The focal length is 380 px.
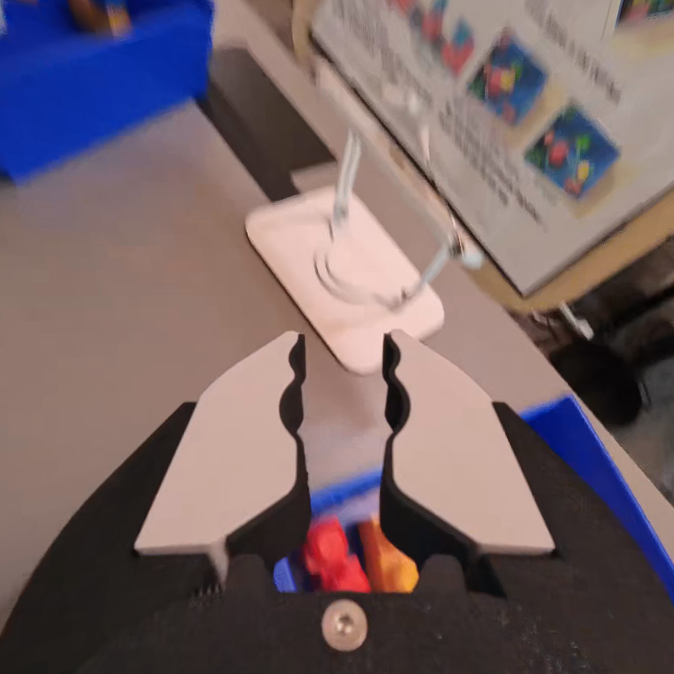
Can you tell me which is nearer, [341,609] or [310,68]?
[341,609]

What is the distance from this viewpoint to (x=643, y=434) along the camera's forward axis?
4.792 ft

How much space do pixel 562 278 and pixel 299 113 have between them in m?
0.475

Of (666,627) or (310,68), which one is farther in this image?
(310,68)

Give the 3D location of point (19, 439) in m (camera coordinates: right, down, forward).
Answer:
(-0.242, 0.080, 0.288)

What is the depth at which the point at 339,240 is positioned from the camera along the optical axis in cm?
47.1

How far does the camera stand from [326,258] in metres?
0.449

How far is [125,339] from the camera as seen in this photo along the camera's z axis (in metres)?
0.348

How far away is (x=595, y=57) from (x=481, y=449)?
258 mm

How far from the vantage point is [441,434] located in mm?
83

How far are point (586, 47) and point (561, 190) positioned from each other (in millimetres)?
74

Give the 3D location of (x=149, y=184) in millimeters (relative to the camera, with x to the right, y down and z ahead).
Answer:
(-208, -167, 434)

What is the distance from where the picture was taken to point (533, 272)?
0.855 feet

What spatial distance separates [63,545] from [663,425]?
205.0 centimetres

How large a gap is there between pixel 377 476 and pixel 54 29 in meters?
0.650

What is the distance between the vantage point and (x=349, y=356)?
15.88 inches

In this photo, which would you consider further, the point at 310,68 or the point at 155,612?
the point at 310,68

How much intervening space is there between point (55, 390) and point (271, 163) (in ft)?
1.187

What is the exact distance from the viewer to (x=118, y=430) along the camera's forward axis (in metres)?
0.311

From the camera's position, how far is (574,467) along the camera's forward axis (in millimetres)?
341

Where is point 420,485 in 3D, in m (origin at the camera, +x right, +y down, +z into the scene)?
(0.016, 0.029, 0.071)
